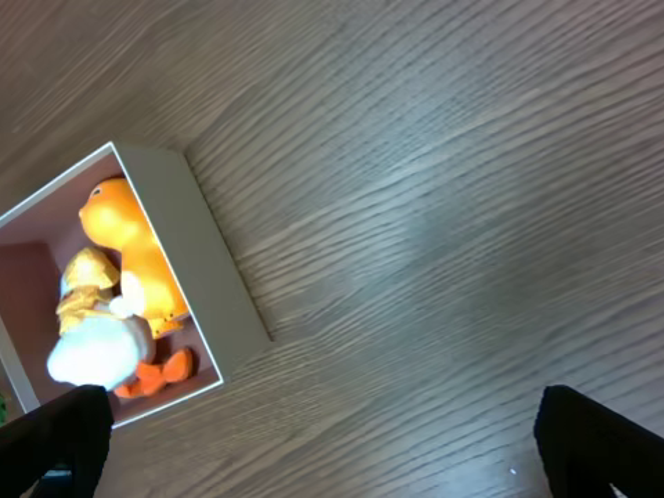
camera depth of the point at (531, 408) ... 35.0 cm.
the point at (179, 248) z distance from camera ... 33.1 cm.
camera depth of the point at (399, 192) ... 35.8 cm.
distance the point at (531, 408) to the point at (111, 195) ... 37.1 cm.
farther object (the point at (262, 379) | the point at (111, 195)) ... The point at (262, 379).
Distance (the point at (262, 379), the point at (399, 192)) ... 20.8 cm.
measured depth of the point at (24, 346) ... 38.4 cm.
the point at (476, 422) z distance from camera ... 36.2 cm.
